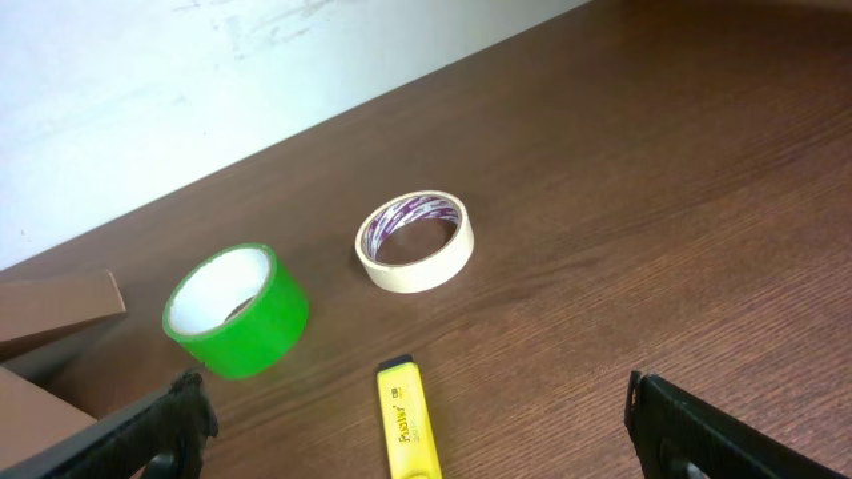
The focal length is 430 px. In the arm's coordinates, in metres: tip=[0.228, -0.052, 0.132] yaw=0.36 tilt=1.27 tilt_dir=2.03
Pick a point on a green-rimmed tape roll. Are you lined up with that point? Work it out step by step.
Green-rimmed tape roll: at (232, 284)
Where the gripper would land, going straight down: below the image
Error right in the image ~ -0.204 m
Error up in the image ~ 0.189 m
Image right, in the arm's axes = (cos(yaw), sin(yaw)) = (cos(0.36), sin(0.36)) = (0.936, 0.352)
Image up, in the arm's axes = (-sin(yaw), cos(yaw)) = (-0.352, 0.936)
Move = error right * image right + error up * image up = -0.204 * (0.936, 0.352) + 0.189 * (-0.352, 0.936) = (-0.257, 0.105) m
New position = tip + move = (0.228, -0.052) + (-0.257, 0.105) = (-0.029, 0.053) m
Distance to move = sqrt((-0.257)**2 + 0.105**2) = 0.278 m
Lined up (within 0.02 m)? 0.278 >= 0.02, so no
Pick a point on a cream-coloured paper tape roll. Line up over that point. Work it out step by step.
Cream-coloured paper tape roll: at (416, 277)
Where the gripper would land, going straight down: below the image
Error right in the image ~ -0.046 m
Error up in the image ~ 0.164 m
Image right, in the arm's axes = (cos(yaw), sin(yaw)) = (cos(0.36), sin(0.36)) = (0.936, 0.352)
Image up, in the arm's axes = (-sin(yaw), cos(yaw)) = (-0.352, 0.936)
Move = error right * image right + error up * image up = -0.046 * (0.936, 0.352) + 0.164 * (-0.352, 0.936) = (-0.101, 0.137) m
New position = tip + move = (0.228, -0.052) + (-0.101, 0.137) = (0.127, 0.085) m
Distance to move = sqrt((-0.101)**2 + 0.137**2) = 0.170 m
Already lined up (within 0.02 m)? 0.170 >= 0.02, so no
